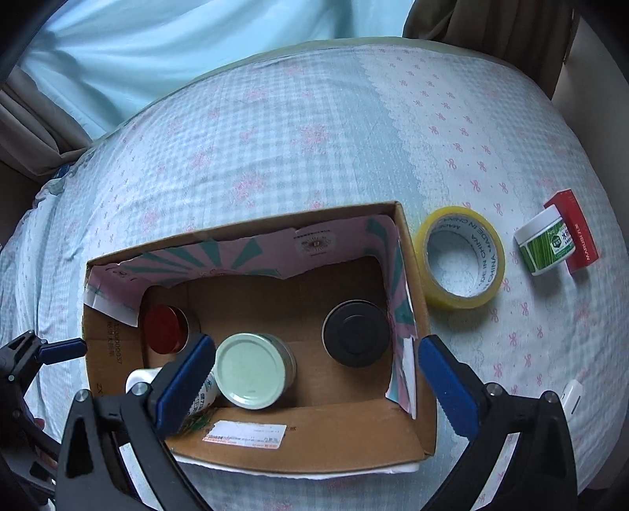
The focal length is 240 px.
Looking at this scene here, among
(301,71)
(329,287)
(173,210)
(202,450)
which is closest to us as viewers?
(202,450)

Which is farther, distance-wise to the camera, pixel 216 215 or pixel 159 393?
pixel 216 215

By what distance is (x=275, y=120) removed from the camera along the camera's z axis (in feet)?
0.985

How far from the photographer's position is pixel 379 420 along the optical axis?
0.156 metres

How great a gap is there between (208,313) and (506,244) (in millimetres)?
347

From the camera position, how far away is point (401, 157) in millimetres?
255

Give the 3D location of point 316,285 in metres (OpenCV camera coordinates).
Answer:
(0.001, 0.016, 0.234)

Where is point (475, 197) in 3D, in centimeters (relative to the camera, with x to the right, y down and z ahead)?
(18.8, -8.4, 22.9)

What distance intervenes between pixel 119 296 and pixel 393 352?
1.005 feet

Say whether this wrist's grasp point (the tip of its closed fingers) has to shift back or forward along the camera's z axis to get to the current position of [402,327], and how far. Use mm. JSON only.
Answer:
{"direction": "forward", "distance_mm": 30}

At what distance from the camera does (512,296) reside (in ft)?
0.652

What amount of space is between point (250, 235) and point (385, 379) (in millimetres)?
173

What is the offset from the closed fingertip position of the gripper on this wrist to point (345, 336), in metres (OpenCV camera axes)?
(0.022, 0.015, 0.048)

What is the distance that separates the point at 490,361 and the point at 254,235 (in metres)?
0.256

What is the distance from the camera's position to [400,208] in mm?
141

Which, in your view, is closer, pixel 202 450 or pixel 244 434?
pixel 202 450

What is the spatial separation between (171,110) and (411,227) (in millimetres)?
527

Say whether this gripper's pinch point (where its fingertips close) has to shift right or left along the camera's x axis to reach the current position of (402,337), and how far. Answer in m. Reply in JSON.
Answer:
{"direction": "right", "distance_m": 0.062}

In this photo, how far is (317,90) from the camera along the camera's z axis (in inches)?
12.02

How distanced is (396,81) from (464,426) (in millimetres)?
436

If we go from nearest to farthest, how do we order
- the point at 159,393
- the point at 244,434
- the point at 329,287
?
the point at 159,393 < the point at 244,434 < the point at 329,287

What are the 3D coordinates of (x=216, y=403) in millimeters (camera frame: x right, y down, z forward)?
(-105, 144, 214)

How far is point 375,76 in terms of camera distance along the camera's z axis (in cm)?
29.7

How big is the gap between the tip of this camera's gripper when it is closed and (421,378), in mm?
68

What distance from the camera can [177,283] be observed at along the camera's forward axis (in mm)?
252

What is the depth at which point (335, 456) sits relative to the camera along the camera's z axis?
0.122 m

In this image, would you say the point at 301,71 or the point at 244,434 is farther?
the point at 301,71
